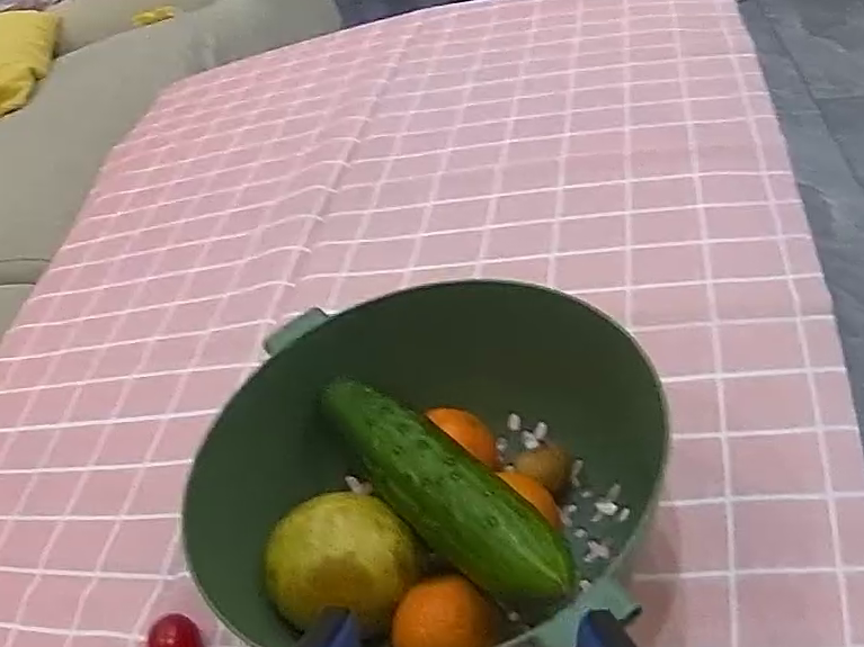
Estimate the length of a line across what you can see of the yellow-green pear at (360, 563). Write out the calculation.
Real size ≈ 6.4 cm
Edges: (265, 555), (419, 568)
Size in pixels = √((419 − 265)² + (568 − 555)²) = 155 px
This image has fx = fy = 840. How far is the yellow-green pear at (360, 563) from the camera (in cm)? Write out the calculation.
Depth = focal length × real size / size in pixels = 840 × 6.4 / 155 = 34.7 cm
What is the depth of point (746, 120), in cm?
57.2
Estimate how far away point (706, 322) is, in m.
0.442
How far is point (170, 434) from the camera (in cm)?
48.7
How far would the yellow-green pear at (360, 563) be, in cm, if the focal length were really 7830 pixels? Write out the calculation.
Depth = focal length × real size / size in pixels = 7830 × 6.4 / 155 = 323.3 cm
